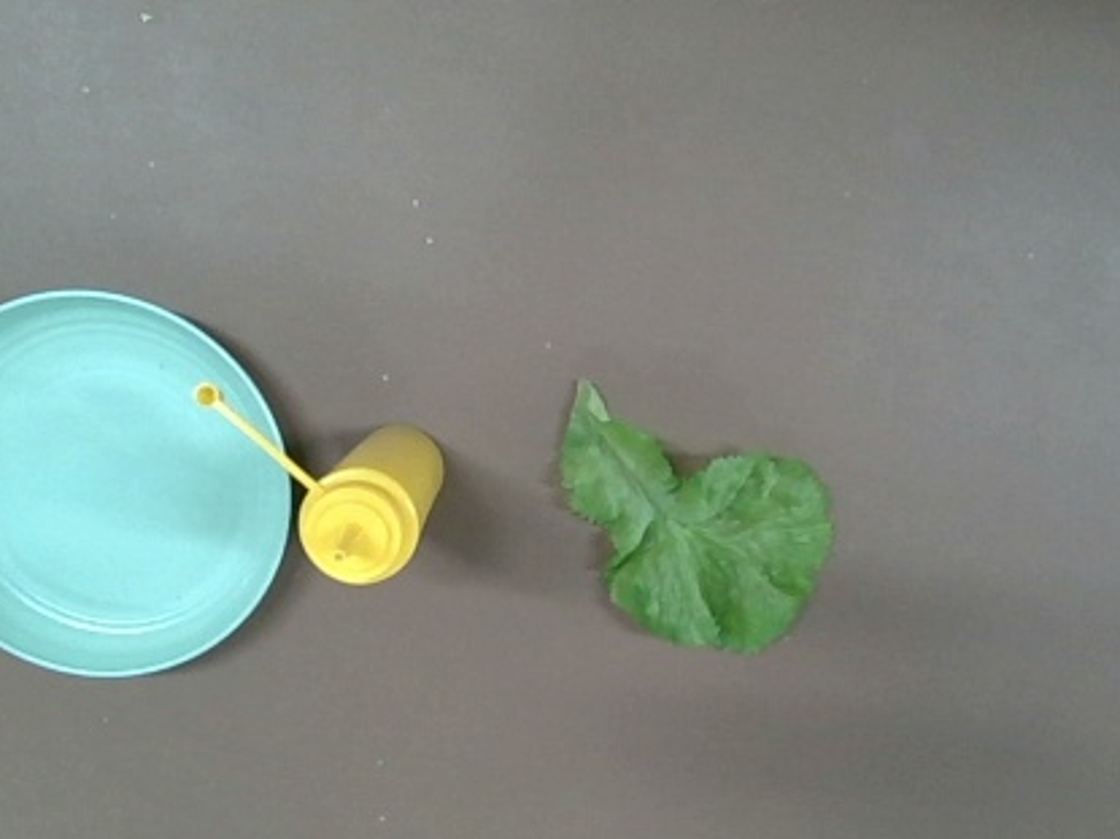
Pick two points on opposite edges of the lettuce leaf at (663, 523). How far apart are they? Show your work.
True size ≈ 14.4 cm
Edges: (566, 487), (816, 581)
Size in the image = √((816 − 566)² + (581 − 487)²) = 267 px
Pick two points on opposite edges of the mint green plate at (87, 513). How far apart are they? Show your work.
True size ≈ 19.8 cm
Edges: (93, 292), (93, 675)
Size in the image = 675 − 292 = 383 px
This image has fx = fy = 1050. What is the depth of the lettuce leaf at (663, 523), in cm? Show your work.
Distance from the camera = focal length × true size ÷ size in the image = 1050 × 14.4 ÷ 267 = 56.6 cm
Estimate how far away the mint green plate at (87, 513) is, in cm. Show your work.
Distance from the camera = focal length × true size ÷ size in the image = 1050 × 19.8 ÷ 383 = 54.3 cm
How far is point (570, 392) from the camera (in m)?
0.550
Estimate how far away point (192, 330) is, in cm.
50.8
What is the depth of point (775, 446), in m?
0.558
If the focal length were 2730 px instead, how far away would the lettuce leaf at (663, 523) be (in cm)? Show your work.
Distance from the camera = focal length × true size ÷ size in the image = 2730 × 14.4 ÷ 267 = 147.2 cm
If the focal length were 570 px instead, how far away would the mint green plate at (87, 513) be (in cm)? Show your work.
Distance from the camera = focal length × true size ÷ size in the image = 570 × 19.8 ÷ 383 = 29.5 cm
